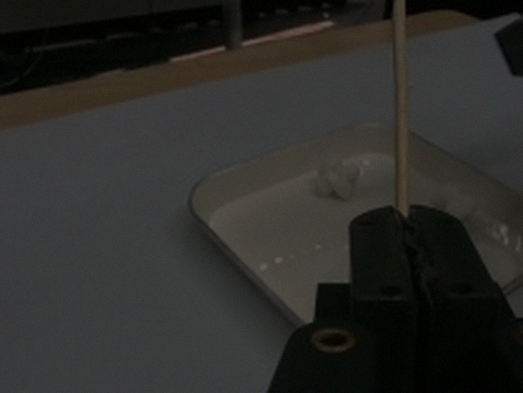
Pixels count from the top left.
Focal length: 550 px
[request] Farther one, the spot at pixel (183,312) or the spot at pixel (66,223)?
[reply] The spot at pixel (66,223)
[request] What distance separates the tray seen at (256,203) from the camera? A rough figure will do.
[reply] ~305 mm
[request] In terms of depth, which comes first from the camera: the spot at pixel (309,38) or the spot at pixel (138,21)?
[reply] The spot at pixel (309,38)
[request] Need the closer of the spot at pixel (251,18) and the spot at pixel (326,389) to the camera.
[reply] The spot at pixel (326,389)
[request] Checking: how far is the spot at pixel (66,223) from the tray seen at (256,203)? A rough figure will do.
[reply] ~98 mm
